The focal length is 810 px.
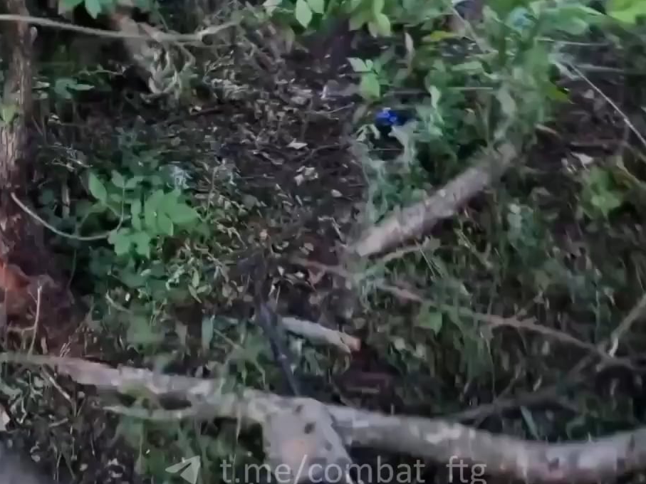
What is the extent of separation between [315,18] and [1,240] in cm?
57

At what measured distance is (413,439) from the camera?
96cm

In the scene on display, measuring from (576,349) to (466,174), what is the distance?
0.96 ft

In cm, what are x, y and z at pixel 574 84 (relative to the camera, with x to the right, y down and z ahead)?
(35, -22, 113)

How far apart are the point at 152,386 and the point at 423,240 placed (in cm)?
43

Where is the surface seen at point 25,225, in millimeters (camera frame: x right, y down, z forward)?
(-431, -23, 1171)

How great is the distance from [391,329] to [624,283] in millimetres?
320

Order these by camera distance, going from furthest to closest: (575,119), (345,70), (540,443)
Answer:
(345,70)
(575,119)
(540,443)

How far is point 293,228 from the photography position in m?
1.31

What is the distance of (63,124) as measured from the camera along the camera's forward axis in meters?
1.33

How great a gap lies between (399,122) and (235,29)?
1.13ft

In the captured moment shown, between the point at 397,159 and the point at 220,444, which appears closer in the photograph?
the point at 220,444

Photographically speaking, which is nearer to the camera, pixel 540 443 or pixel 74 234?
pixel 540 443

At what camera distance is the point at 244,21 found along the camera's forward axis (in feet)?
4.40

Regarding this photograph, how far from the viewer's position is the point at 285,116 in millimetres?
1454

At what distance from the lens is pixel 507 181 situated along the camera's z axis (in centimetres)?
115

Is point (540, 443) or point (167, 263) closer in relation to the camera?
point (540, 443)

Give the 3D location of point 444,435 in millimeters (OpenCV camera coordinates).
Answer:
(144, 230, 956)

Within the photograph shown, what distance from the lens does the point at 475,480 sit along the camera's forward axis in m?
0.99

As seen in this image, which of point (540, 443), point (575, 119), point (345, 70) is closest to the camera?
point (540, 443)

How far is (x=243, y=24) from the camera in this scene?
137 cm

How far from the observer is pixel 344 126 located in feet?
4.63

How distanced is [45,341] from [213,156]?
412 millimetres
